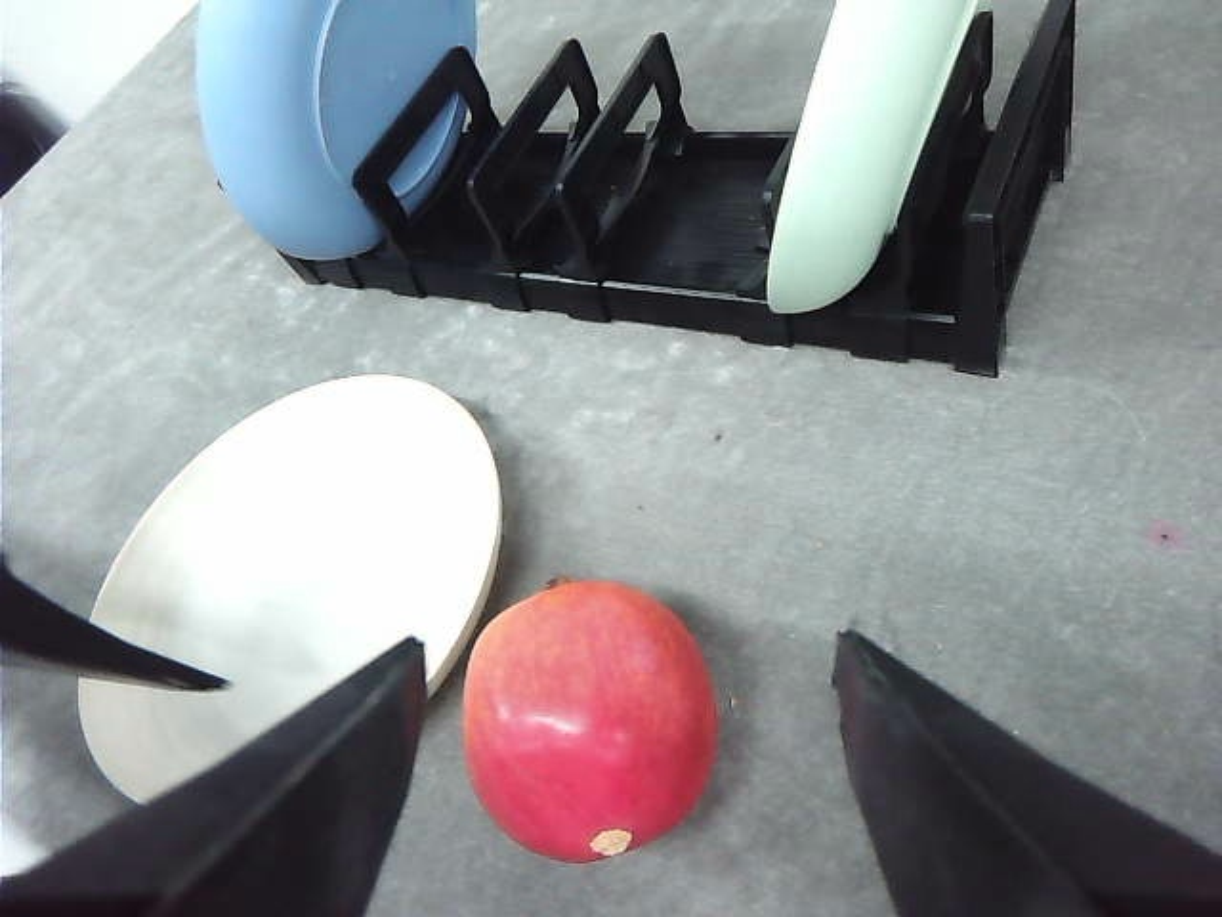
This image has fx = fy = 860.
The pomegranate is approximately 7 cm in width.
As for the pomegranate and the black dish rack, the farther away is the black dish rack.
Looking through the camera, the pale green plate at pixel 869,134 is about 23 cm away.
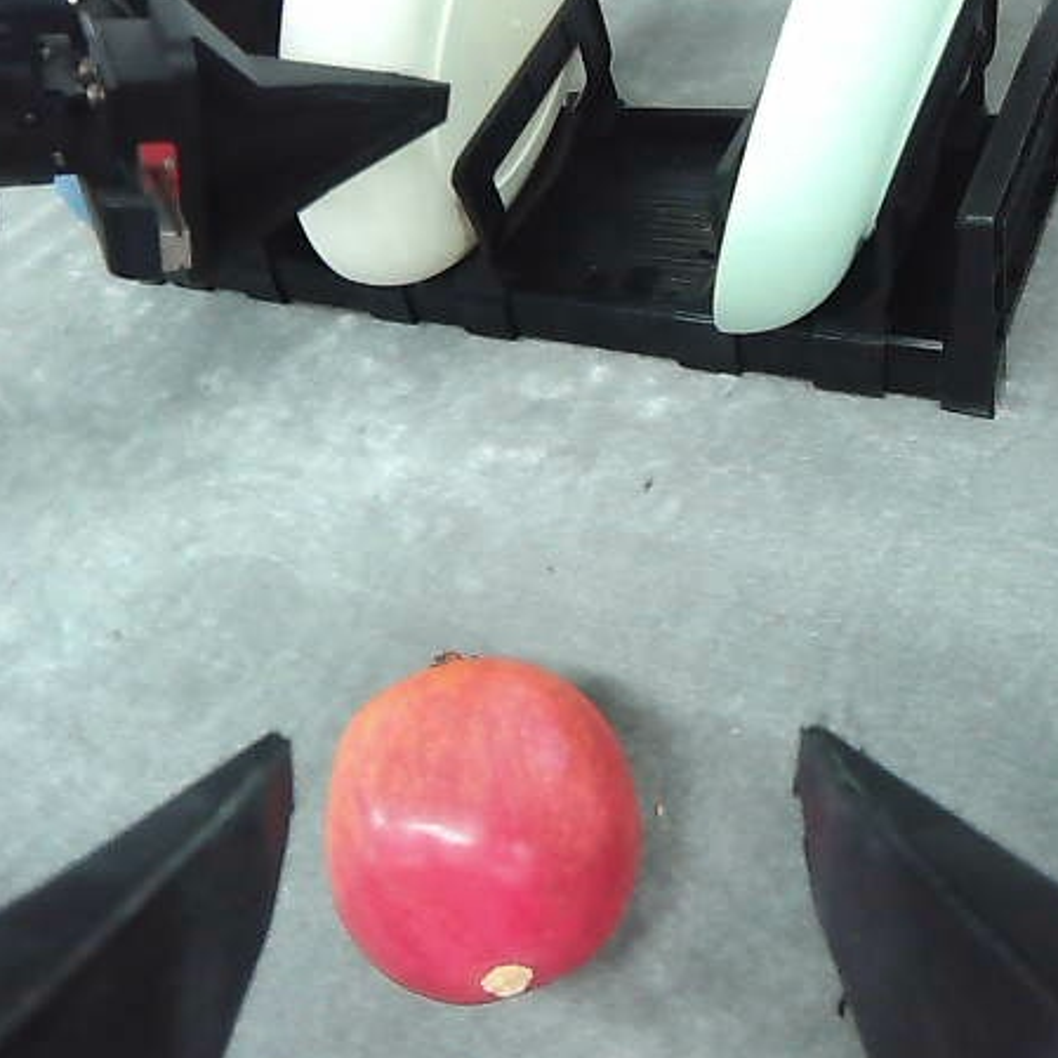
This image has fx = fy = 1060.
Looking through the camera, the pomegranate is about 23 cm away.
